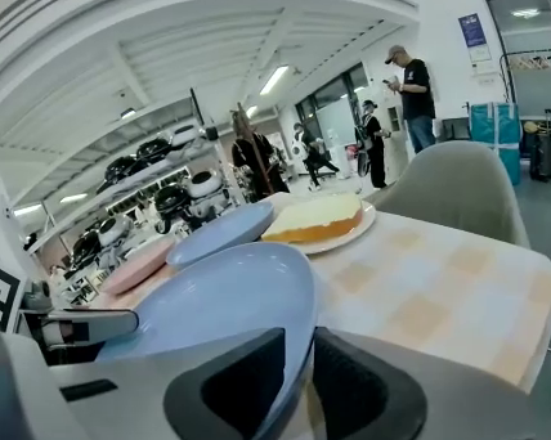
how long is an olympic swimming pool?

an olympic swimming pool is 50 metres long.

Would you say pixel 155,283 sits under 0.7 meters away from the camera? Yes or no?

yes

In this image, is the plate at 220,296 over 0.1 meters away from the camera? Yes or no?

yes

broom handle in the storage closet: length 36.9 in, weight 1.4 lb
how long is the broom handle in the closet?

the broom handle is listed as 36.9 in long.

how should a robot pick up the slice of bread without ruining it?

grip it gently by the crust edges so the soft middle doesn't get squashed.

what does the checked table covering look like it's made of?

it looks like fabric or a thin plastic sheet, though it's hard to be sure which.

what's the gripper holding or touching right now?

seems to be the rim of a blue plate

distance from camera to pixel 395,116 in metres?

roughly 2.58 meters

